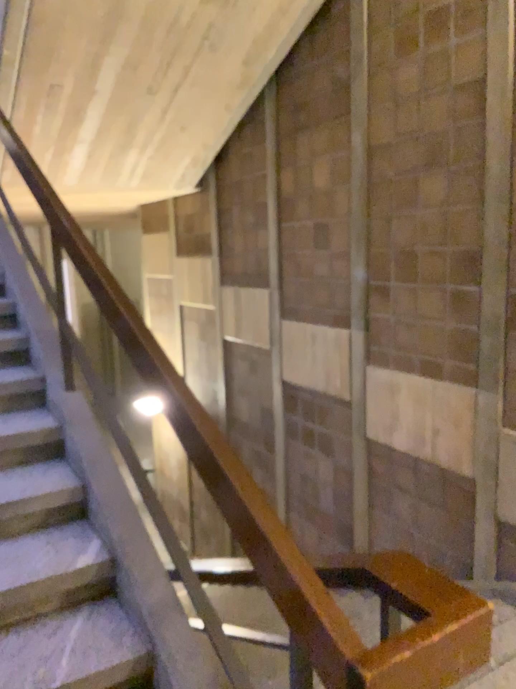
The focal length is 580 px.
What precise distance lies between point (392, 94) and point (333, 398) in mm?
2424

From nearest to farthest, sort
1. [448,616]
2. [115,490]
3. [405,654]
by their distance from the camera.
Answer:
[405,654] → [448,616] → [115,490]

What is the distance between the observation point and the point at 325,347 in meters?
4.99

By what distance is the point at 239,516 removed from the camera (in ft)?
4.09

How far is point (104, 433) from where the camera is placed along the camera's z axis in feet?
7.32

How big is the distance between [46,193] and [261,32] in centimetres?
286

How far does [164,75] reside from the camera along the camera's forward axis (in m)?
4.70

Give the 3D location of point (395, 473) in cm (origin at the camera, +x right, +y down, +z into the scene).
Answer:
(106, 104, 445)

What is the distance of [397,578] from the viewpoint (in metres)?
1.17

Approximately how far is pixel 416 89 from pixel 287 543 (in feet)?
11.7

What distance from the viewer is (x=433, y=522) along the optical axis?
4152 mm

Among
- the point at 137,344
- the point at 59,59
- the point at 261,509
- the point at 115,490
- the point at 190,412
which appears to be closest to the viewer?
the point at 261,509

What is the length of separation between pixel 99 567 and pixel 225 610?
107 cm

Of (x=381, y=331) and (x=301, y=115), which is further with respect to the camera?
(x=301, y=115)

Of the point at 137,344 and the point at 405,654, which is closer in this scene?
the point at 405,654

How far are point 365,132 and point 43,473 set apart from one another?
3.31m

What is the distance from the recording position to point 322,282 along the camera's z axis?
195 inches

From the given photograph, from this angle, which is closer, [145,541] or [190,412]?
[190,412]

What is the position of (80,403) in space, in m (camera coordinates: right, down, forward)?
(-0.75, 0.28, 2.47)

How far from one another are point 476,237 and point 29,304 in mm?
2638

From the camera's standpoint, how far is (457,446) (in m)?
3.89

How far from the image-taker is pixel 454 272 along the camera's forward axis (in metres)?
3.76

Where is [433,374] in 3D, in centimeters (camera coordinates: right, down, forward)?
(121, 26, 402)
